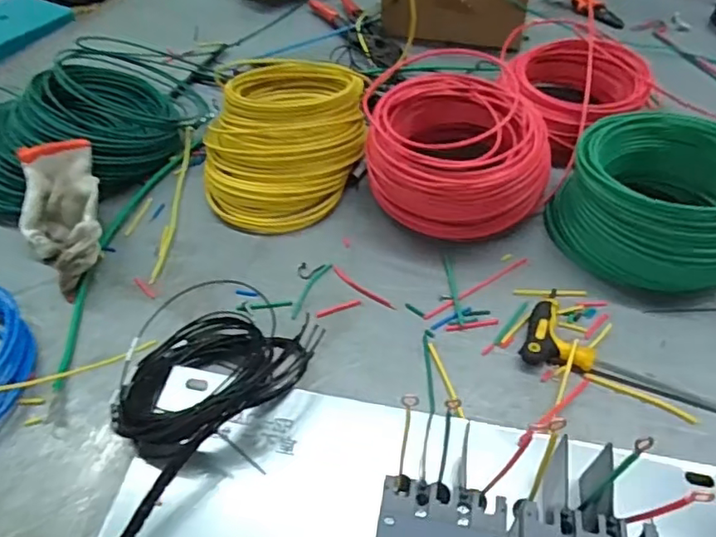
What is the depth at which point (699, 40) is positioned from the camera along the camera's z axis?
926 millimetres

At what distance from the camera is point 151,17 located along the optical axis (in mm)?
991

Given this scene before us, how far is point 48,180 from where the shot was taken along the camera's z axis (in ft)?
2.027

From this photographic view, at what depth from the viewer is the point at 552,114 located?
2.179 feet

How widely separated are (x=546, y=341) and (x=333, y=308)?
0.628 feet

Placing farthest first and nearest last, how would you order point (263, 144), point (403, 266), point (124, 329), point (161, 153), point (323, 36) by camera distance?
point (323, 36)
point (161, 153)
point (263, 144)
point (403, 266)
point (124, 329)

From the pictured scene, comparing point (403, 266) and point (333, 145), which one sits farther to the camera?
point (333, 145)

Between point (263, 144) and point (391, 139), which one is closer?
point (391, 139)

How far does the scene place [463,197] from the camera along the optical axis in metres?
0.566

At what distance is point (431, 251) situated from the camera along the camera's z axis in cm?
60.8

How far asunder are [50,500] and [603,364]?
0.456 metres

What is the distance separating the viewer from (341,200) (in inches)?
25.94

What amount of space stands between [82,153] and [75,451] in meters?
0.331

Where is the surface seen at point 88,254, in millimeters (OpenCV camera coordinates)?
(-268, -14, 570)

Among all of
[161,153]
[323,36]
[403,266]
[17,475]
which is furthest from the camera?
[323,36]

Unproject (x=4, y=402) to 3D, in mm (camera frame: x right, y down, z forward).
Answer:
(-294, 112, 474)

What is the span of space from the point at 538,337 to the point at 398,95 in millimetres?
286

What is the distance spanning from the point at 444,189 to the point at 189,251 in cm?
26.8

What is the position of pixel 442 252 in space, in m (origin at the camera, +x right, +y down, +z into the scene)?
(0.087, -0.016, 0.605)

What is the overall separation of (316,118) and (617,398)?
421mm

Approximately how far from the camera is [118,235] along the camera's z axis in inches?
24.55

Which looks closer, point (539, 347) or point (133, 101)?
point (539, 347)

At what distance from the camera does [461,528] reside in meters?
0.344
